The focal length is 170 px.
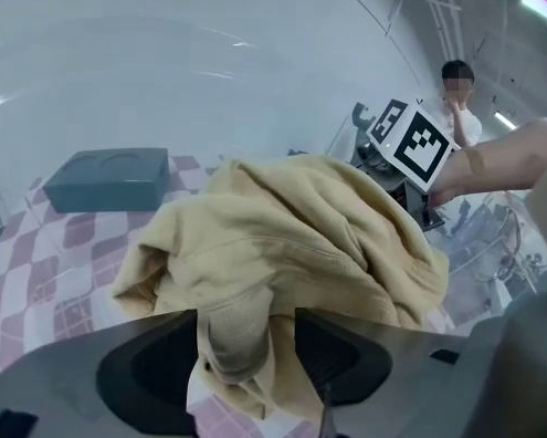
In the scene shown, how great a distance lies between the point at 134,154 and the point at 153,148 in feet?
0.153

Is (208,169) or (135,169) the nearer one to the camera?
(135,169)

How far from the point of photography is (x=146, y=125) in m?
0.375

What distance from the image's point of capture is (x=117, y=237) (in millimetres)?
202

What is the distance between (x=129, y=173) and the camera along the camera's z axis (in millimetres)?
227

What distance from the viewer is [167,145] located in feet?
1.443

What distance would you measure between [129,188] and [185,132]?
32.5 cm

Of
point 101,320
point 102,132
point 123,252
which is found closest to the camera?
point 101,320

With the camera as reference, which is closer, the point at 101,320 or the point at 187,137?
the point at 101,320

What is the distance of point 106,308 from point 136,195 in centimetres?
19.2

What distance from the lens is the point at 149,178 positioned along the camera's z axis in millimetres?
233

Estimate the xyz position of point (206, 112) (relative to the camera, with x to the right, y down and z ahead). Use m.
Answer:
(-0.202, -0.344, 0.455)

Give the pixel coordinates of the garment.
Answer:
(298,236)

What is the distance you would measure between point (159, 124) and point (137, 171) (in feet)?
0.904

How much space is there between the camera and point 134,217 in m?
0.241

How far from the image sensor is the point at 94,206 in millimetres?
207

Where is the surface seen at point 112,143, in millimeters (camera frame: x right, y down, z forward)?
(-466, -240, 338)

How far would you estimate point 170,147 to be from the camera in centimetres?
44.8
